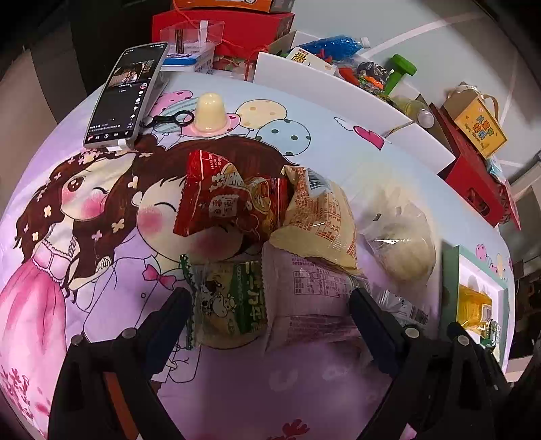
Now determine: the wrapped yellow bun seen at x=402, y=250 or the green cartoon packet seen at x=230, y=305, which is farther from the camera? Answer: the wrapped yellow bun
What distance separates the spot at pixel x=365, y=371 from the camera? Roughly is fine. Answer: 138 mm
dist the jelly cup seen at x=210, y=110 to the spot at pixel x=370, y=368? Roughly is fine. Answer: 289 mm
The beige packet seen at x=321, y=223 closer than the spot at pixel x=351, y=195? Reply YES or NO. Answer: YES
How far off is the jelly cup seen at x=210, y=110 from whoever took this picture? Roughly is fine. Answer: 179 mm
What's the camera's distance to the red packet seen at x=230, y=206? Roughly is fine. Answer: 122 mm
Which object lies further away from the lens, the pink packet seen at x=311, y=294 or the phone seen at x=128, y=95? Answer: the phone
